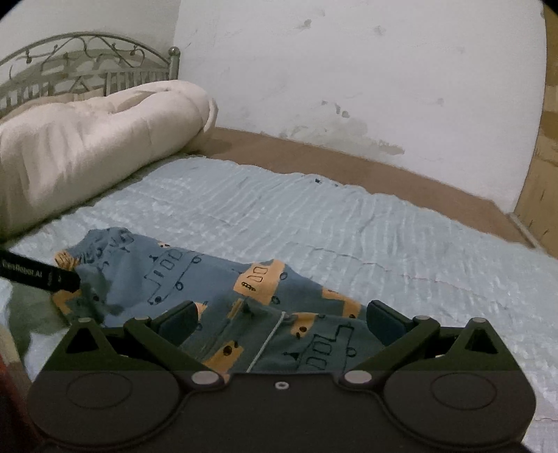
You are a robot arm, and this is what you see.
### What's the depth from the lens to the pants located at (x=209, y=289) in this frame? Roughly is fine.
26 cm.

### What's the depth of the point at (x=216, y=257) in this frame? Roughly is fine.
30 cm.

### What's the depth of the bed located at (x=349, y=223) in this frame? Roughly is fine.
45 cm.

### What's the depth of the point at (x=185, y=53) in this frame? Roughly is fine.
140 cm.

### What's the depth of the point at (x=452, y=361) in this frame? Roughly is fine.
6 cm.

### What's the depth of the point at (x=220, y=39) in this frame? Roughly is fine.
128 cm.

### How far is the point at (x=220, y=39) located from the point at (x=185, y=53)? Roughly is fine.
31 cm.

